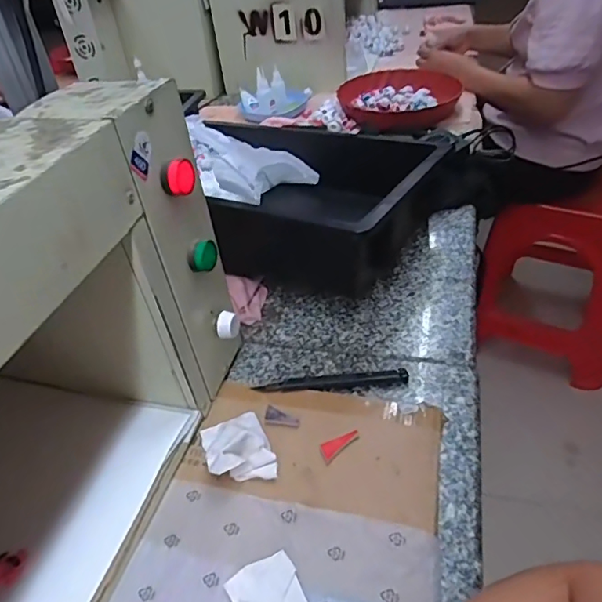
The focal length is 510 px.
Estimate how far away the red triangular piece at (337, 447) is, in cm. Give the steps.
Edges: (324, 460), (357, 430)
Physical size ≈ 3.9 cm
Apparent size = √((357 - 324)² + (460 - 430)²) = 45 px
Depth = focal length · physical size / apparent size = 510 · 3.9 / 45 = 44.2 cm
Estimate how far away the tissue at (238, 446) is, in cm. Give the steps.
Edges: (204, 454), (275, 455)
Physical size ≈ 6.1 cm
Apparent size = √((275 - 204)² + (455 - 454)²) = 71 px
Depth = focal length · physical size / apparent size = 510 · 6.1 / 71 = 43.8 cm
